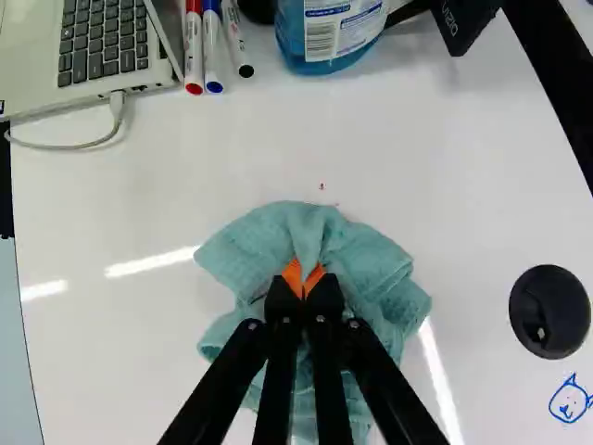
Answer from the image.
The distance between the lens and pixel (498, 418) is 7.7 in.
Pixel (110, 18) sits 9.5 in from the camera.
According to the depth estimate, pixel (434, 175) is 9.0 in from the camera.
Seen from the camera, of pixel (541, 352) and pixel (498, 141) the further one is pixel (498, 141).
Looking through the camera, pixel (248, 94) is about 9.5 in away.
